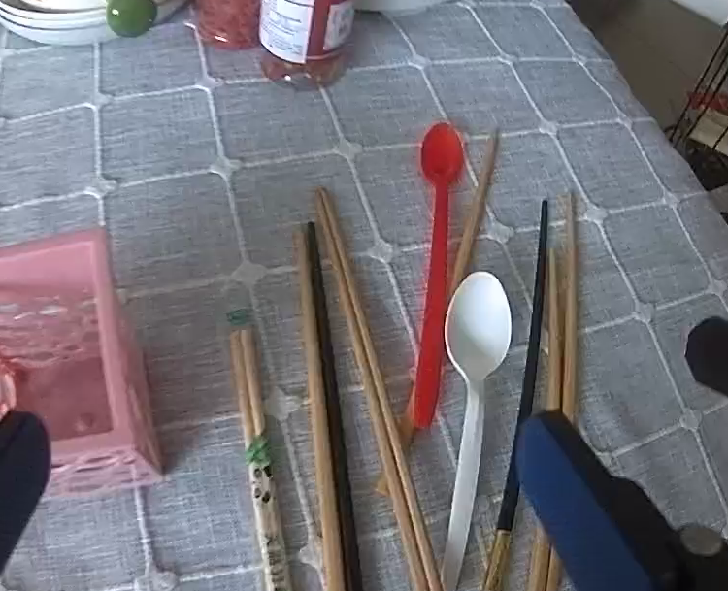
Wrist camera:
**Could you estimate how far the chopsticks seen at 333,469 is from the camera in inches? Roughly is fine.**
10

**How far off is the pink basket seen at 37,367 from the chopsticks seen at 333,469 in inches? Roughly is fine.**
6

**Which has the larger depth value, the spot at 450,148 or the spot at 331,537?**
spot at 450,148

